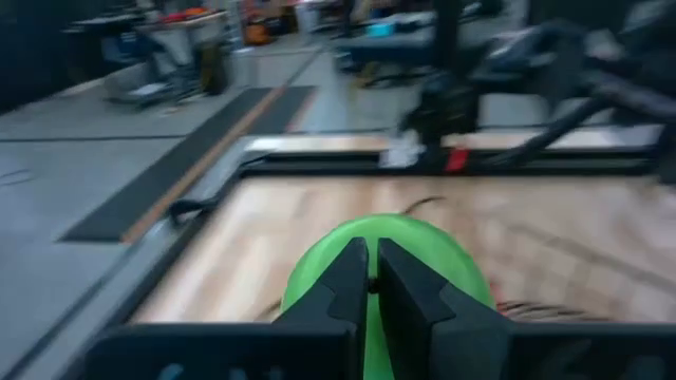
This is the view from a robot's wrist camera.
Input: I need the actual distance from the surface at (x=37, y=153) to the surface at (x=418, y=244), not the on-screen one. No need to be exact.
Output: 390 cm
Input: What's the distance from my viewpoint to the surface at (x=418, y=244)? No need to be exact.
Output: 11 cm
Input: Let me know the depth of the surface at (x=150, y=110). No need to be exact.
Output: 365 cm
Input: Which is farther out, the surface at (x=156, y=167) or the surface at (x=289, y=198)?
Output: The surface at (x=156, y=167)
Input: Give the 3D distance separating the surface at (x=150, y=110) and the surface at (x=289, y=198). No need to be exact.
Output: 374 cm
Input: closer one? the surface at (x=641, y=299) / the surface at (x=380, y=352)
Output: The surface at (x=380, y=352)
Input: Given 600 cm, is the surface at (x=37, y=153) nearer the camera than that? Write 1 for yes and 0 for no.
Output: 1
